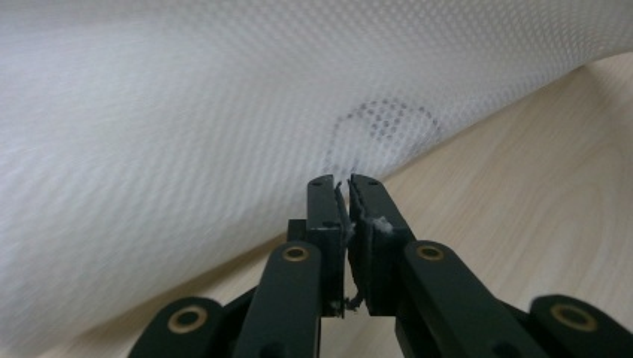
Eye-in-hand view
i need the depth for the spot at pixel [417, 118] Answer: Roughly 13.6 centimeters.
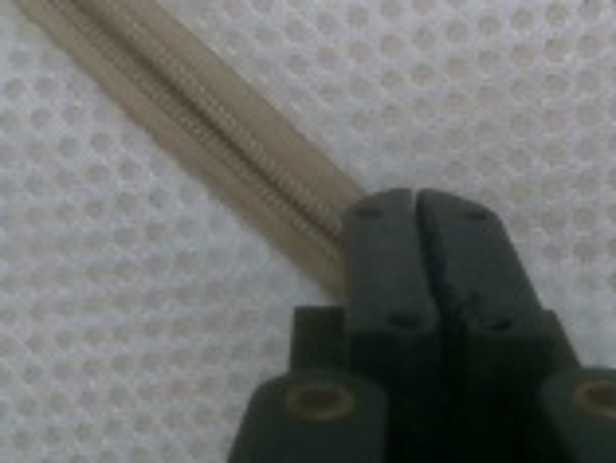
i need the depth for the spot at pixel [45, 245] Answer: Roughly 9.8 centimeters.
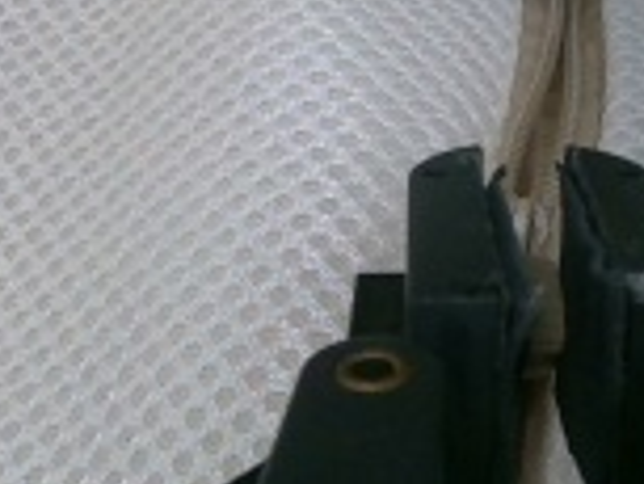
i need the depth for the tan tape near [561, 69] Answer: Roughly 14.5 centimeters.
